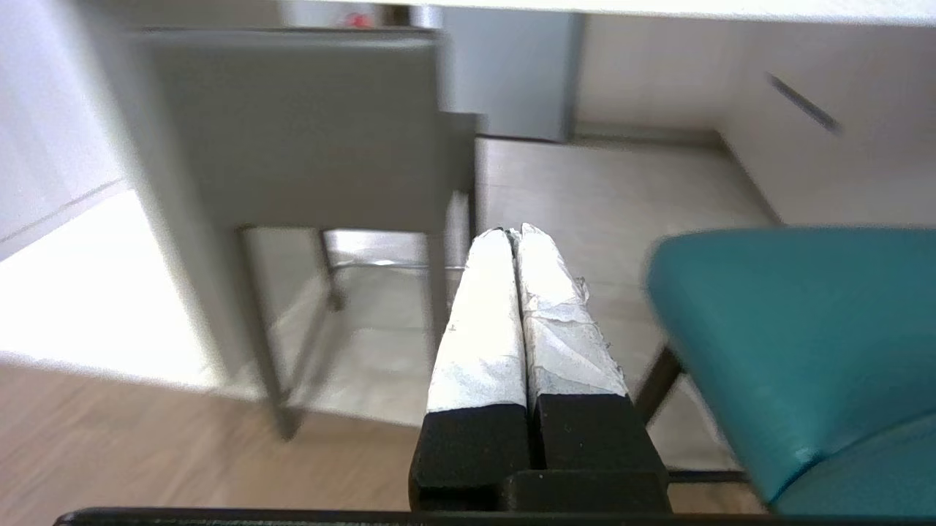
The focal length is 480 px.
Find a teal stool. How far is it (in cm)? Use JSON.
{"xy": [794, 307], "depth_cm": 42.0}
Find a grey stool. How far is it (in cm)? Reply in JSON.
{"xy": [323, 148], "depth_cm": 61.0}
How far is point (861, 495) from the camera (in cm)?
27.1
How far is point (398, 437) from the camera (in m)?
1.031
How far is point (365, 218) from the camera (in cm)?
67.1
